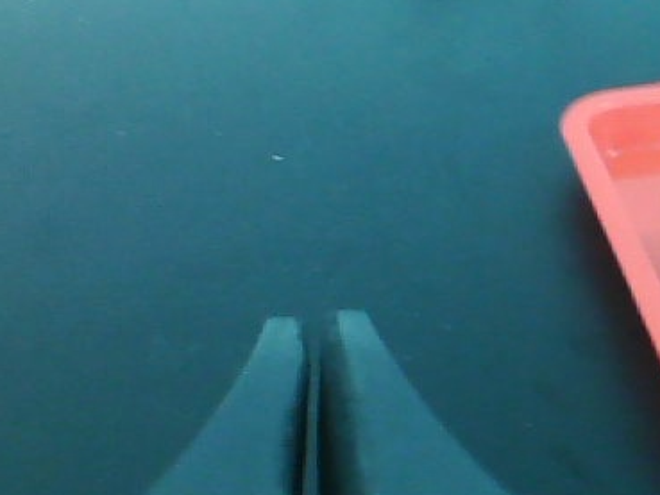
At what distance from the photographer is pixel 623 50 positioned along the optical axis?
1.989 feet

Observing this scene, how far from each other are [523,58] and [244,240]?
0.817ft

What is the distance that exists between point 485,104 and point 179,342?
10.16 inches

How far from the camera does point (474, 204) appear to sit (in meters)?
0.51

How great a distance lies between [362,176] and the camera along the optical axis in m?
0.54

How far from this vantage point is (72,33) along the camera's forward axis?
72.3 cm

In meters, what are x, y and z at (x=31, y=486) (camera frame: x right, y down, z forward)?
(-0.134, 0.106, 0.411)

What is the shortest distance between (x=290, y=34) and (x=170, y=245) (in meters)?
0.24

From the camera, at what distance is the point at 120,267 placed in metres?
0.51

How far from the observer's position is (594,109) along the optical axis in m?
0.51

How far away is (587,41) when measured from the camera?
622 mm

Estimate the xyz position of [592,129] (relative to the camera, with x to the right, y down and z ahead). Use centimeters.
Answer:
(15.1, -6.8, 50.5)

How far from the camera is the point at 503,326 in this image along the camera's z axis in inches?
17.24

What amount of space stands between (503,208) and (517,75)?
0.14m

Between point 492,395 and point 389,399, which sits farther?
point 492,395

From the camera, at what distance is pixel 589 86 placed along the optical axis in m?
0.58

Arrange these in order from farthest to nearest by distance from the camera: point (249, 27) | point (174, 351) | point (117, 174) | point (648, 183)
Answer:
point (249, 27), point (117, 174), point (648, 183), point (174, 351)

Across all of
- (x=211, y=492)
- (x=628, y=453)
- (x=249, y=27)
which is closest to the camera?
(x=211, y=492)

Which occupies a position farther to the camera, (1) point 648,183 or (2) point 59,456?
(1) point 648,183

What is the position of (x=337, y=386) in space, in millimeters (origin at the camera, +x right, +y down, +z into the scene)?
(1, 15, 98)

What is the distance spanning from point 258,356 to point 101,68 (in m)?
0.62

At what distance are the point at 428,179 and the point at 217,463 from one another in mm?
457

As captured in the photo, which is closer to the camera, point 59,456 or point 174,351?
point 59,456
